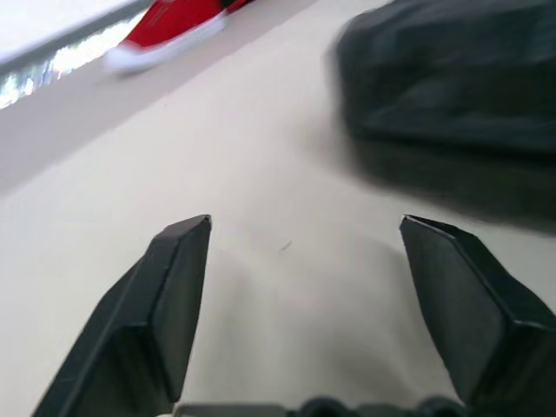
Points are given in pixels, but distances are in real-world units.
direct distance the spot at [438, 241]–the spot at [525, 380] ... 3.2cm
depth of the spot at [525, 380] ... 6.2cm
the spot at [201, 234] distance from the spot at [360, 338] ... 5.6cm
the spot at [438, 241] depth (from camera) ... 8.2cm
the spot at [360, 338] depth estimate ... 10.1cm
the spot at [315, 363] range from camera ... 10.1cm
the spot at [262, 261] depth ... 13.1cm
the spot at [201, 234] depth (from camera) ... 9.7cm
